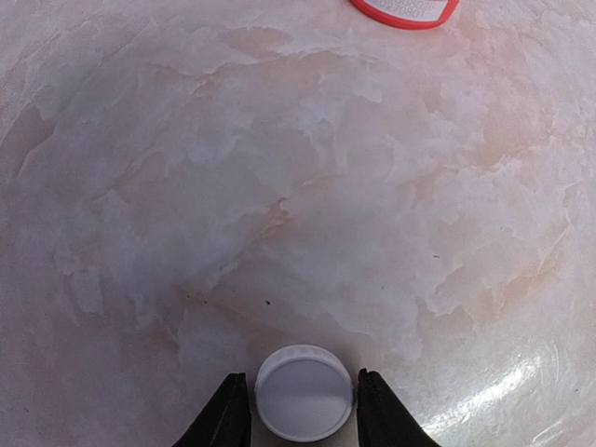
I want to know how far pixel x=372, y=135 is from the camera. (Unit: cm) 11 centimetres
What's the depth of pixel x=217, y=85 in this frame (cm)? 11 centimetres
How much is the distance from pixel x=482, y=33 to pixel x=62, y=160 (cm)? 19 centimetres
If I'm looking through this camera, how far away is pixel x=277, y=409 (cm)? 9 centimetres
what depth is pixel x=429, y=36 at
(Unit: cm) 12 centimetres
depth check: pixel x=207, y=386 beyond pixel x=482, y=33? No
